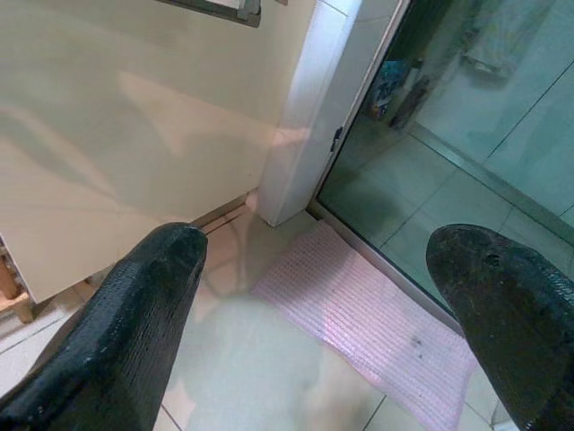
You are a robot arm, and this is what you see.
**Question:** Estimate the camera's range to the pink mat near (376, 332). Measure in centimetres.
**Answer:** roughly 89.4 centimetres

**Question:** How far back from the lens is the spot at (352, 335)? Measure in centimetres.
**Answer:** roughly 87.4 centimetres

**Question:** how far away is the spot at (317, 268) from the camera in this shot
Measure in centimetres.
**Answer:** roughly 96.7 centimetres

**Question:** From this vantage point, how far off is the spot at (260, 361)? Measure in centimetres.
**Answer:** roughly 78.2 centimetres

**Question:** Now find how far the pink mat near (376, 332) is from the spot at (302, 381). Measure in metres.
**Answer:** roughly 0.229 metres

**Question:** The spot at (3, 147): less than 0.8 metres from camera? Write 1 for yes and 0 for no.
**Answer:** 1

